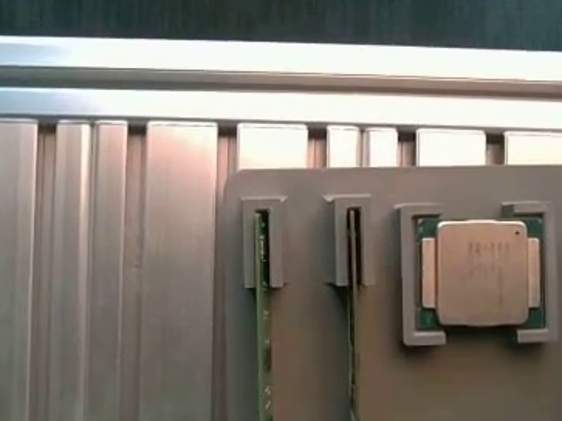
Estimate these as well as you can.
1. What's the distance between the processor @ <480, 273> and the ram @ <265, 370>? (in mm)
~96 millimeters
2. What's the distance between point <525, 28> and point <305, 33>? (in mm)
~414 millimeters
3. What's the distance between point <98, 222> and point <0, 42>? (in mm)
~91 millimeters
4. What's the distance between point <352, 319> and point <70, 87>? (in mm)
~161 millimeters
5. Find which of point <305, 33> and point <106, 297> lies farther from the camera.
Point <305, 33> sits farther back.
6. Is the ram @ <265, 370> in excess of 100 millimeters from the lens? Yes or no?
Yes
